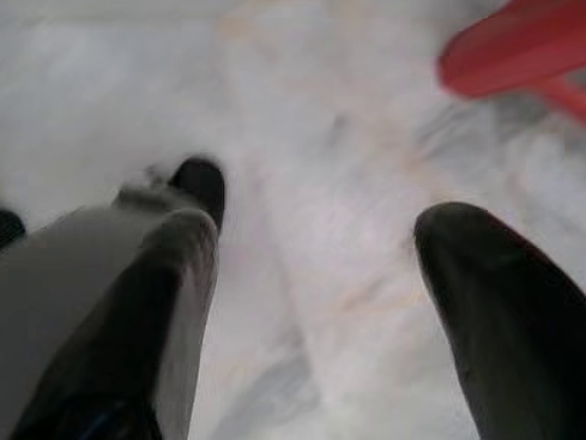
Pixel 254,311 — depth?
659mm
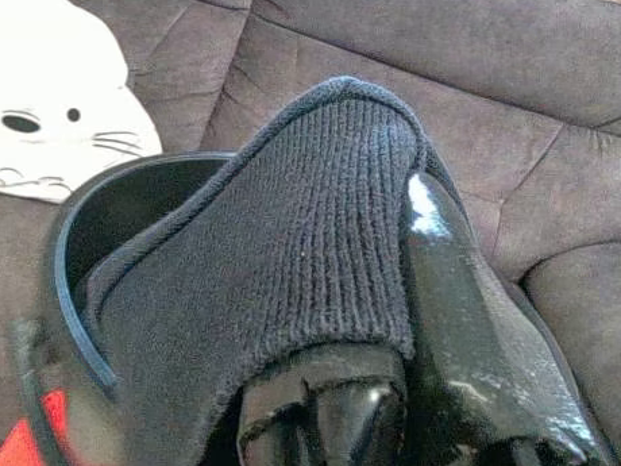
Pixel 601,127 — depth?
1028mm
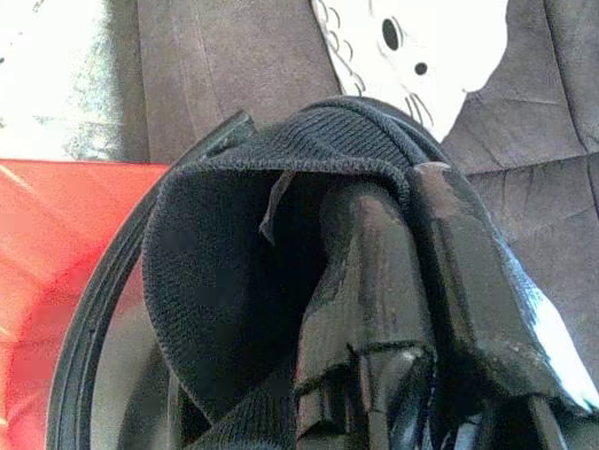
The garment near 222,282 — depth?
113mm
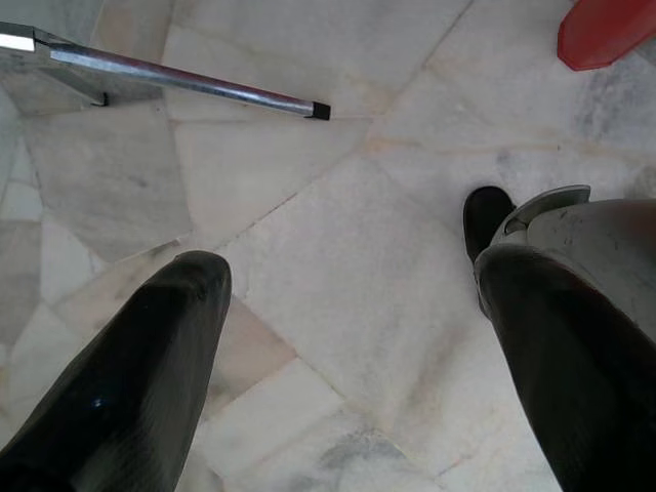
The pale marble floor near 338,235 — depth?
657mm
